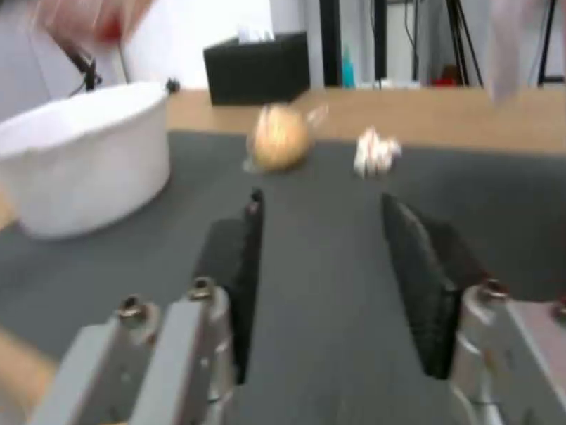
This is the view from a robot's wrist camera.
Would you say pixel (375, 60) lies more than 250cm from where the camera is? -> no
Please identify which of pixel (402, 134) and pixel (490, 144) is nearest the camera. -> Pixel (490, 144) is nearer.
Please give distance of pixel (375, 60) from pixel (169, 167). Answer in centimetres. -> It comes to 120.5cm.
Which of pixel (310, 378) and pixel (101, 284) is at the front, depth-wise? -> Pixel (310, 378) is in front.
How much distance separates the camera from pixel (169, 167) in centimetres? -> 51.3cm.
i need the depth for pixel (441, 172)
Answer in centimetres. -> It's roughly 40.5cm from the lens.
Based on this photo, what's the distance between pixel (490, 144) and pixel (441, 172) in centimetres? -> Around 9.5cm, point to point.
